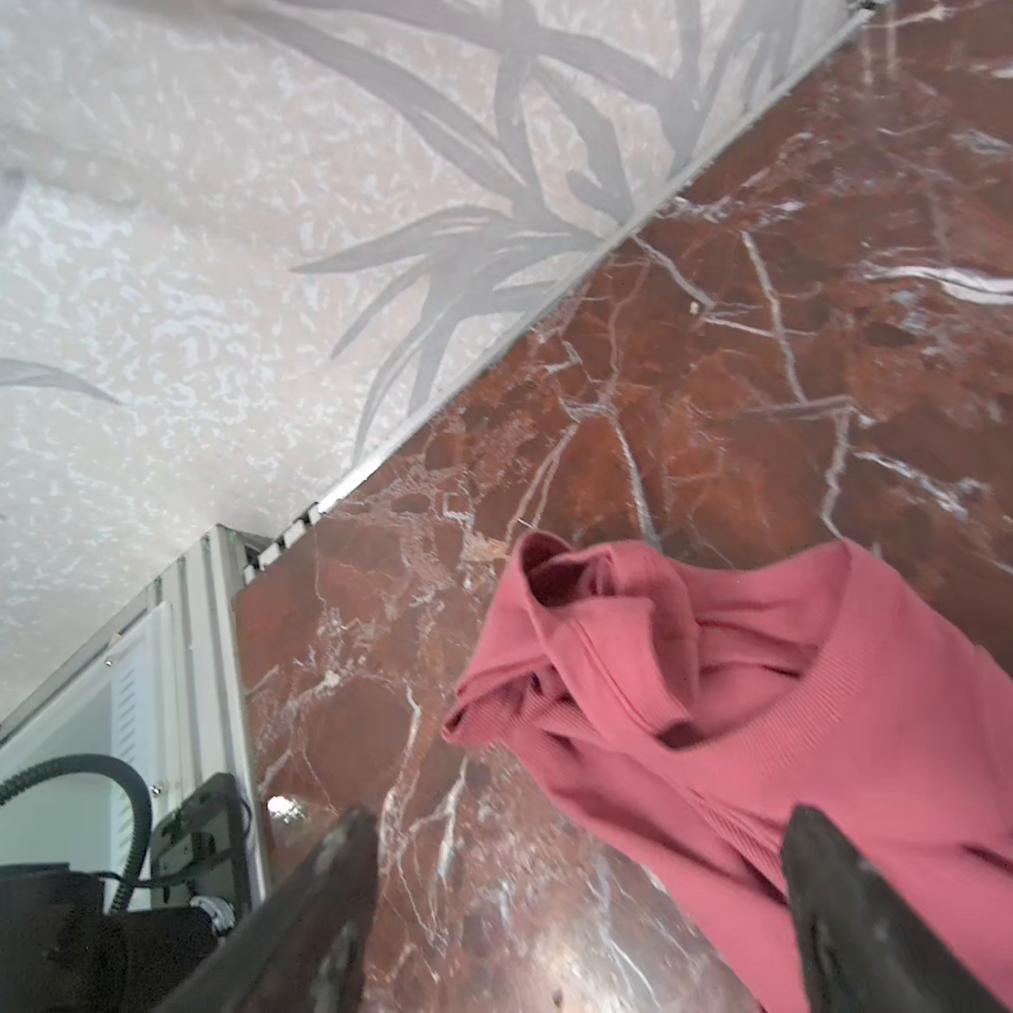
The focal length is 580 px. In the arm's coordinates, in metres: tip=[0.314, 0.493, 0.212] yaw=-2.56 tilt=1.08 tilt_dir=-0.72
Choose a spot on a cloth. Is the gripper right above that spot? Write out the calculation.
Cloth: at (690, 697)
Spot straight below the gripper: (755, 855)
Gap right in the image: about -0.014 m
Gap up in the image: about 0.050 m
Image right, in the arm's axes = (cos(yaw), sin(yaw)) = (cos(-2.56), sin(-2.56)) = (-0.836, -0.549)
Image up, in the arm's axes = (-sin(yaw), cos(yaw)) = (0.549, -0.836)
Move = gap right * image right + gap up * image up = -0.014 * (-0.836, -0.549) + 0.050 * (0.549, -0.836) = (0.039, -0.034) m
New position = tip + move = (0.314, 0.493) + (0.039, -0.034) = (0.353, 0.459) m
Length of the move = sqrt(0.039^2 + (-0.034)^2) = 0.052 m
Lined up (within 0.02 m)? 0.052 >= 0.02, so no
